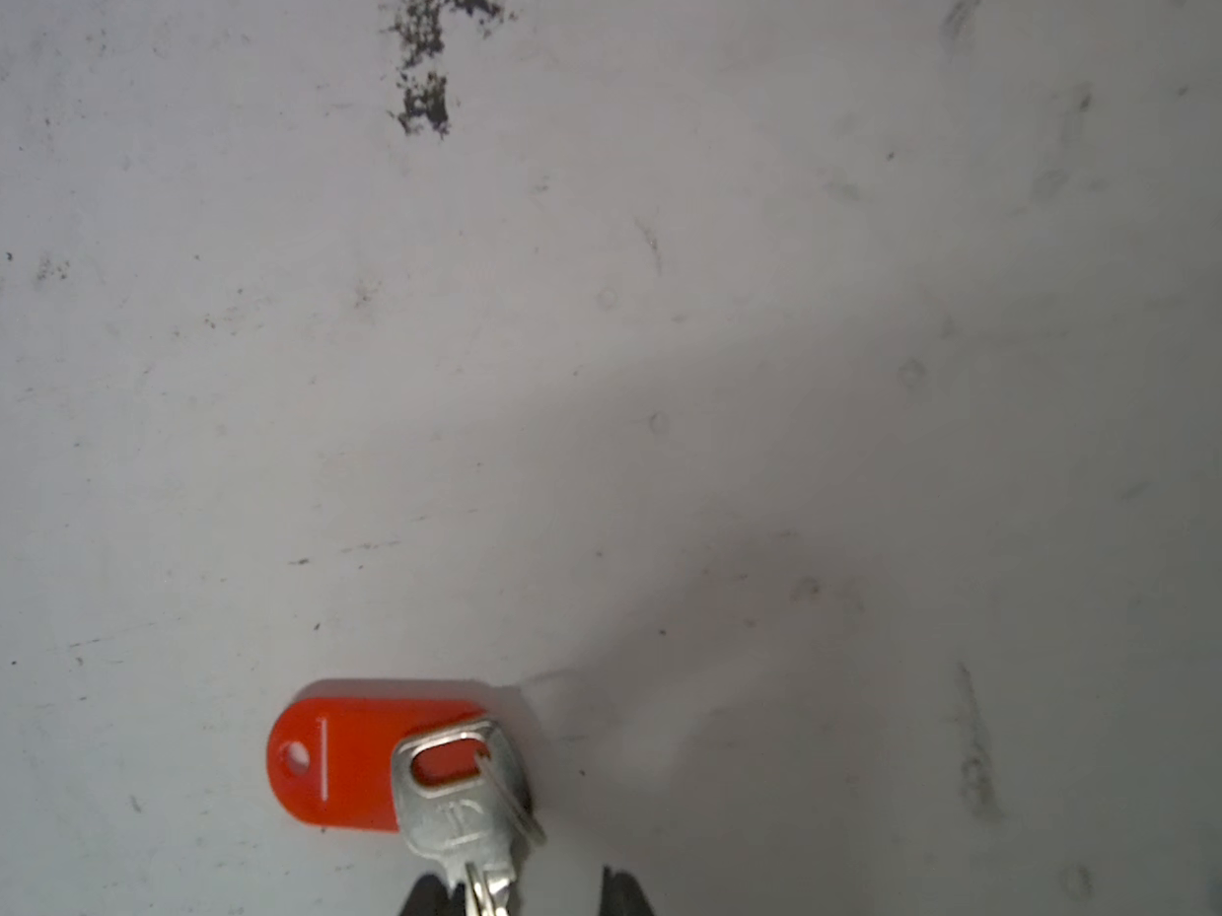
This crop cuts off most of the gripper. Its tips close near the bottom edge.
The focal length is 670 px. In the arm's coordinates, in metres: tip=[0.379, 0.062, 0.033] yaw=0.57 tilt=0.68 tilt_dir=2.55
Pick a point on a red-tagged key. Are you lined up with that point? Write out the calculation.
Red-tagged key: pixel (457, 802)
Spot straight below the gripper: (552, 861)
Gap right in the picture ≈ -0.016 m
Gap up in the picture ≈ 0.009 m
Picture right, in the arm's axes = (cos(yaw), sin(yaw)) = (cos(0.57), sin(0.57)) = (0.842, 0.540)
Picture up, in the arm's axes = (-sin(yaw), cos(yaw)) = (-0.540, 0.842)
Move = gap right * picture right + gap up * picture up = -0.016 * (0.842, 0.540) + 0.009 * (-0.540, 0.842) = (-0.018, -0.001) m
Goal = tip + move = (0.379, 0.062) + (-0.018, -0.001) = (0.361, 0.061) m
Length of the move = sqrt((-0.018)^2 + (-0.001)^2) = 0.018 m
Lined up (within 0.02 m)? 0.018 < 0.02, so yes
